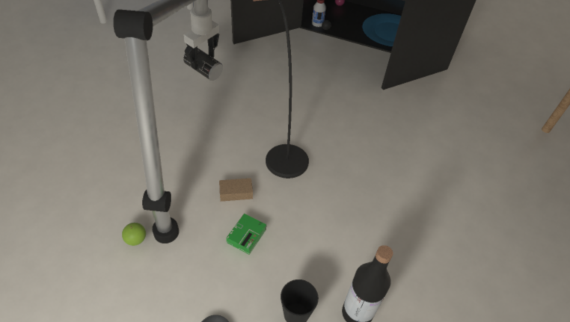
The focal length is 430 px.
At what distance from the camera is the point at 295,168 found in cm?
133.5

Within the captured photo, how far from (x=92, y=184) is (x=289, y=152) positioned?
60.8 centimetres

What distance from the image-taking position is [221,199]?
4.112ft

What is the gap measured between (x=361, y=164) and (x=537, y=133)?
0.653m

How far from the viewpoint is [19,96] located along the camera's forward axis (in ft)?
4.953

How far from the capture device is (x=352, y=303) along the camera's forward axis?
38.28 inches

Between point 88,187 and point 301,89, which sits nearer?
point 88,187

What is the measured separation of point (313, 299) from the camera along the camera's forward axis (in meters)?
1.008

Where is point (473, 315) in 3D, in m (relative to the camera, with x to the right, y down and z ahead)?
(0.463, 0.382, 1.078)

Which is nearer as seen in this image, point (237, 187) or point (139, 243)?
point (139, 243)

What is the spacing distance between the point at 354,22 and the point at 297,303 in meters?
1.315

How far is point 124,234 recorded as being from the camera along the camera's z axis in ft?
3.663

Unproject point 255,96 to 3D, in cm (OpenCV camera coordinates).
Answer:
(-10.8, -23.5, 157.2)

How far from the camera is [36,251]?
3.687 feet

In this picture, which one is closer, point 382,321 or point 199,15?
point 382,321

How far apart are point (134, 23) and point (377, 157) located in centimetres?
88.2

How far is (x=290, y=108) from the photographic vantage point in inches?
47.63

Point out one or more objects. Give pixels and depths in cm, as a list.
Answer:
- bottle (368, 289): 89.7 cm
- box (236, 189): 125.2 cm
- cup (298, 302): 106.4 cm
